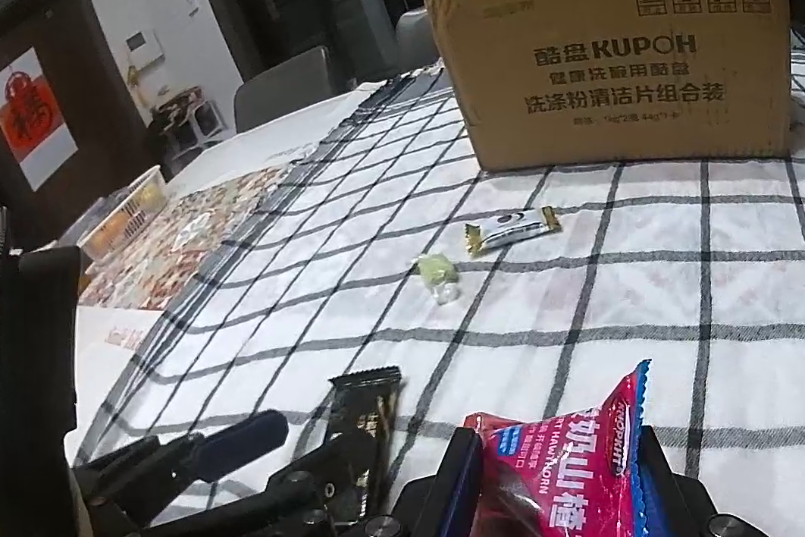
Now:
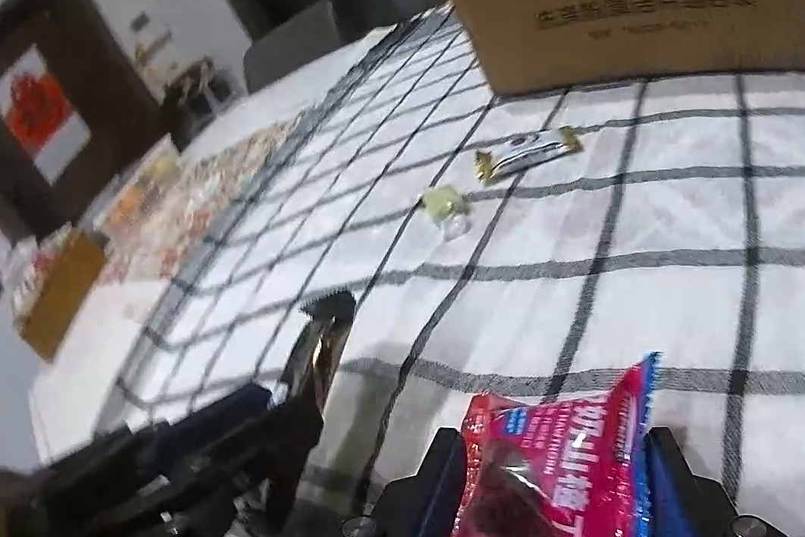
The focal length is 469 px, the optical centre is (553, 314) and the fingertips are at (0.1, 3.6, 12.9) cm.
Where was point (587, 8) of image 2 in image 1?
[573, 97]
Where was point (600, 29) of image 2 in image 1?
[584, 117]
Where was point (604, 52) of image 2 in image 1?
[585, 138]
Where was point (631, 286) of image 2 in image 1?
[602, 355]
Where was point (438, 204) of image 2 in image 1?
[431, 272]
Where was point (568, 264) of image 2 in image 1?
[547, 334]
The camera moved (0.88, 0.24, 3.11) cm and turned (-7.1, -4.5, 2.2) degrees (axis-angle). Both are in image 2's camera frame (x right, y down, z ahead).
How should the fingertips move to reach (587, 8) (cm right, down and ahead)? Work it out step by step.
Same point in image 1: (573, 97)
Lens distortion: too large to triangulate
Depth: about 23.7 cm
Right of the camera: about 2.0 cm
Down from the camera: about -18.3 cm
From the fingertips = (right, down, depth) - fingertips = (2.0, -18.3, 23.7) - (0.1, 3.6, 12.9) = (1.9, -21.9, 10.8) cm
Is that point where the fingertips would close? no
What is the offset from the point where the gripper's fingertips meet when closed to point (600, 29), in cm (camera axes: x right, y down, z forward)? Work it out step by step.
Same point in image 1: (584, 117)
Lens distortion: too large to triangulate
Depth: about 24.8 cm
Right of the camera: about 2.9 cm
Down from the camera: about -17.4 cm
From the fingertips = (right, down, depth) - fingertips = (2.9, -17.4, 24.8) - (0.1, 3.6, 12.9) = (2.8, -21.0, 11.9) cm
Is that point where the fingertips would close? no
